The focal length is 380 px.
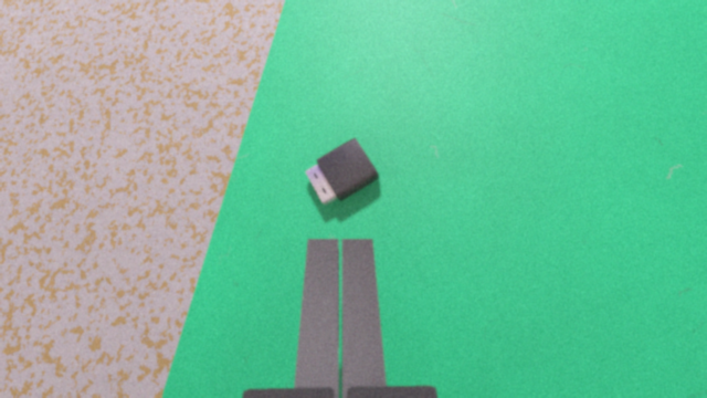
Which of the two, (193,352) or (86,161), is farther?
(86,161)

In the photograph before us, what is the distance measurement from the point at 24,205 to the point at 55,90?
0.077m

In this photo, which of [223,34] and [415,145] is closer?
[415,145]

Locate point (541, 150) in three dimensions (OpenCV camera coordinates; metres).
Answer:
(0.085, -0.022, 0.171)

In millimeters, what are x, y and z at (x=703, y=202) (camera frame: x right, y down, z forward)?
(140, 2, 152)

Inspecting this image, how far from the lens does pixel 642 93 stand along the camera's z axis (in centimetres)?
17.1

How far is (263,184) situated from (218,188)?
26 mm

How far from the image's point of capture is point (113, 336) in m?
0.181

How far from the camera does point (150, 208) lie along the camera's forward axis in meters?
0.200

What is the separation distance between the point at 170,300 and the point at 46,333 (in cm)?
6.7

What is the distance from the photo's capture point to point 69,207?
21.0cm

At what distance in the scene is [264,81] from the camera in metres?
0.211

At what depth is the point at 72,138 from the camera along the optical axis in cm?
22.6

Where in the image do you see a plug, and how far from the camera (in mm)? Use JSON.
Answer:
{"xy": [341, 173], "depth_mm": 175}

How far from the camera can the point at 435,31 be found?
0.662 ft

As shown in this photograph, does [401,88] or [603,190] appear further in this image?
[401,88]

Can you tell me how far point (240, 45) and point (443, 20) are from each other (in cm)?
11.8

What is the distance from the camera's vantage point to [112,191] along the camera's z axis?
0.208 m
